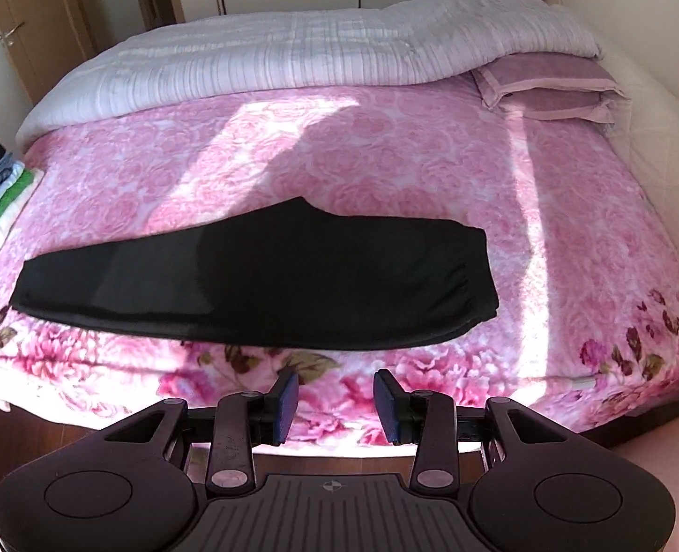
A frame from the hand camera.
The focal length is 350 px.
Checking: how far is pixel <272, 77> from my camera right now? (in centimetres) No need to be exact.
Close to 84 centimetres.
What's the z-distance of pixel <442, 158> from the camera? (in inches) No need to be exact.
About 28 inches.
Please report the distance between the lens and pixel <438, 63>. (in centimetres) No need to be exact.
Maybe 81 centimetres.
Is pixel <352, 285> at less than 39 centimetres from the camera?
Nope
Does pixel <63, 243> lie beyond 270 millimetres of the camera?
Yep
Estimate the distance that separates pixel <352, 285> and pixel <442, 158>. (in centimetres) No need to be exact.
Straight line: 40 centimetres.
